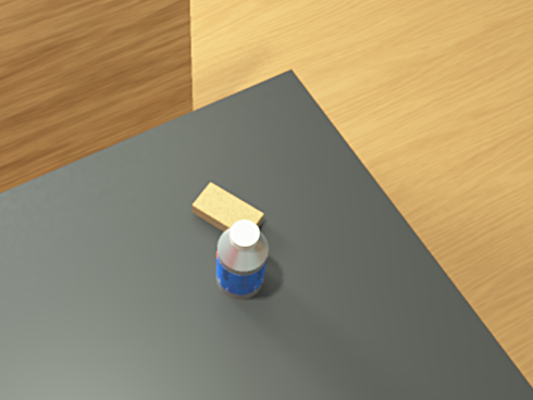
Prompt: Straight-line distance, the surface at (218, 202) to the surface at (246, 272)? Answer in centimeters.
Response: 13.7

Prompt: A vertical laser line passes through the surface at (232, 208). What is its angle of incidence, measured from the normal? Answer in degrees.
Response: 0

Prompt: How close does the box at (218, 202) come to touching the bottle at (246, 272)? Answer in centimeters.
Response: 1.6

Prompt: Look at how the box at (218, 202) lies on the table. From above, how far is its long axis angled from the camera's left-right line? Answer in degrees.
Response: 32

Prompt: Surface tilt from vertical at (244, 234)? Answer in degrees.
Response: 90

